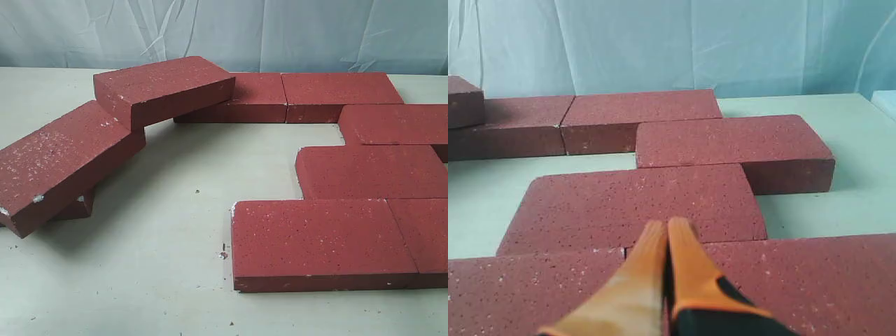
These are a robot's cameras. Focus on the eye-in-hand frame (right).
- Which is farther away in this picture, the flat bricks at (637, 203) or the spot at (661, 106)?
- The spot at (661, 106).
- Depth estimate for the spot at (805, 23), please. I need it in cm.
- 64 centimetres.
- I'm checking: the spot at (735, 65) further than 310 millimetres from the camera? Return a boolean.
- True
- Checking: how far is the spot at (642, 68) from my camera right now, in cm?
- 69 centimetres.
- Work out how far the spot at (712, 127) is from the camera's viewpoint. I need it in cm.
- 48 centimetres.
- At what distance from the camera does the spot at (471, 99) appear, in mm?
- 492 millimetres.
